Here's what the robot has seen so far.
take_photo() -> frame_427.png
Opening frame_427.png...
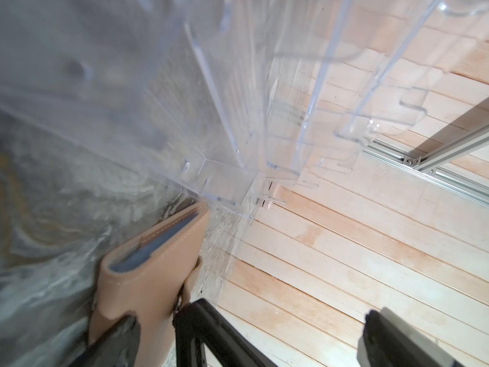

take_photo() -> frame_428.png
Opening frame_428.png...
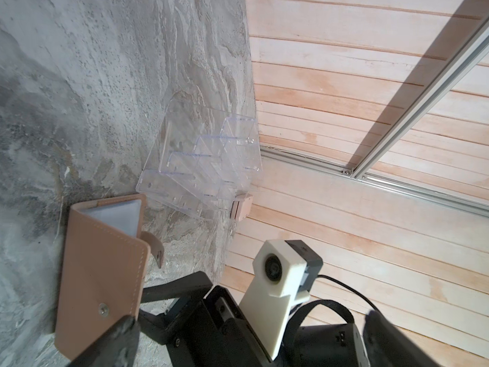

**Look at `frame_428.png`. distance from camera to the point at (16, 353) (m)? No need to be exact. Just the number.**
0.16

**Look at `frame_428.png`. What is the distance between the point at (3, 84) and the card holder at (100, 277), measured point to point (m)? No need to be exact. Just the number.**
0.12

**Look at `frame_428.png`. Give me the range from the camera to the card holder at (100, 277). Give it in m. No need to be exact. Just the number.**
0.16

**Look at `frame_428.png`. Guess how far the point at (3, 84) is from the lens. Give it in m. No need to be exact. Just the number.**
0.12

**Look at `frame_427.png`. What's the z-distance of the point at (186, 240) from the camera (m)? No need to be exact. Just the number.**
0.14

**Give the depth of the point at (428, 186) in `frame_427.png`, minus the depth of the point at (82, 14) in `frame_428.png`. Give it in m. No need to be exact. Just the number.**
0.51

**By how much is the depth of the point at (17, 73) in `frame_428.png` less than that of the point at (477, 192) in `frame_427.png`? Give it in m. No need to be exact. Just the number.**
0.50

